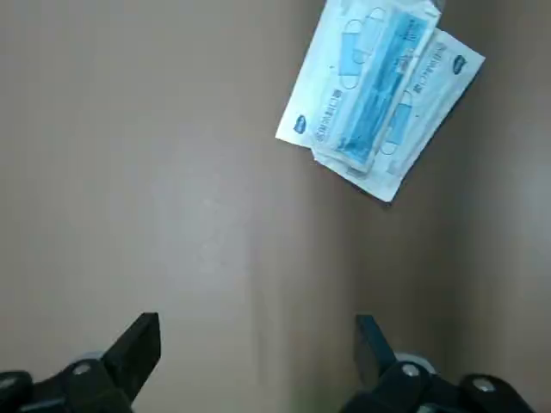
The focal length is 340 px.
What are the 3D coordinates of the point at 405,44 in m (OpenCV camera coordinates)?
(0.175, -0.227, 0.451)

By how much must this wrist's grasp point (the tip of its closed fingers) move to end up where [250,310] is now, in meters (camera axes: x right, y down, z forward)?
(-0.038, 0.121, 0.422)

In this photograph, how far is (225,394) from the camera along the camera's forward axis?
0.622 metres

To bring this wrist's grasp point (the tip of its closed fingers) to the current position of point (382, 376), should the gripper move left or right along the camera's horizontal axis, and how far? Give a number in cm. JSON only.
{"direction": "right", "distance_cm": 4.1}

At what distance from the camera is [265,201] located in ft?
1.742

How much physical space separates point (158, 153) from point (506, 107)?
20.89 inches

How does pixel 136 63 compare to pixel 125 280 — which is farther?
pixel 125 280

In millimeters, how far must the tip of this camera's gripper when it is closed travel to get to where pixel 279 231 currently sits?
388

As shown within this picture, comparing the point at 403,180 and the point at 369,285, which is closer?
the point at 403,180

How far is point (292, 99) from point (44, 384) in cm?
45.3

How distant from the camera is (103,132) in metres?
0.504

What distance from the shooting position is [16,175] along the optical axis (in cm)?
52.0

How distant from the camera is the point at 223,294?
571 mm

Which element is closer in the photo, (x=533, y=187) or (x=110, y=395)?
(x=110, y=395)

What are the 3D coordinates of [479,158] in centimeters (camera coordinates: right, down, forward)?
(31.5, -8.2, 51.5)

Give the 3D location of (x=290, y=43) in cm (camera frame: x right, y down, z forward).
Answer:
(1.9, -24.0, 47.4)

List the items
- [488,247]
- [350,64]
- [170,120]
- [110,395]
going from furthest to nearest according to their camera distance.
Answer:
1. [488,247]
2. [170,120]
3. [350,64]
4. [110,395]

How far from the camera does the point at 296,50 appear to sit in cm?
47.7

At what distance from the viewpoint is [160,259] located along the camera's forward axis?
1.819ft

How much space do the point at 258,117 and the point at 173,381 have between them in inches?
19.63

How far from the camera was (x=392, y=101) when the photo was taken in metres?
0.469

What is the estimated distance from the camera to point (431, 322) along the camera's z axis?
1.921 ft

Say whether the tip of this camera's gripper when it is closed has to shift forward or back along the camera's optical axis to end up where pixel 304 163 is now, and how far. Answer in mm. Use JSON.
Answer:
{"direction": "forward", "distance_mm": 360}

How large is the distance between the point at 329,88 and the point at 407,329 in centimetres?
43.1

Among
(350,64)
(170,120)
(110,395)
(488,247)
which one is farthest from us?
(488,247)

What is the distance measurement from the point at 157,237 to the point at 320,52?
37.9 cm

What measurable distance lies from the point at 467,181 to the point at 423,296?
8.09 inches
